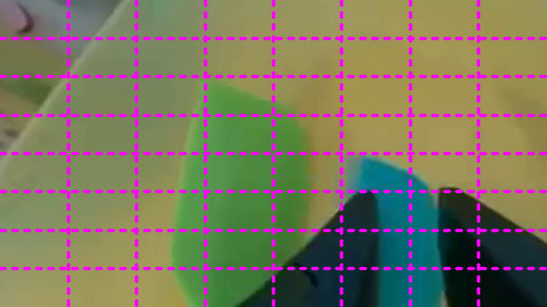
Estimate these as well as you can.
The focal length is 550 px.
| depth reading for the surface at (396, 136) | 16 centimetres |
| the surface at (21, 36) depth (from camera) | 19 centimetres |
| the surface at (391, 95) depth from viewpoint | 16 centimetres |
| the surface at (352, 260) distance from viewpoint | 7 centimetres |
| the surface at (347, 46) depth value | 18 centimetres |
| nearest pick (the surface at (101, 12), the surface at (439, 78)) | the surface at (439, 78) |
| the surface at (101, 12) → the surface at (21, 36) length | 4 centimetres |
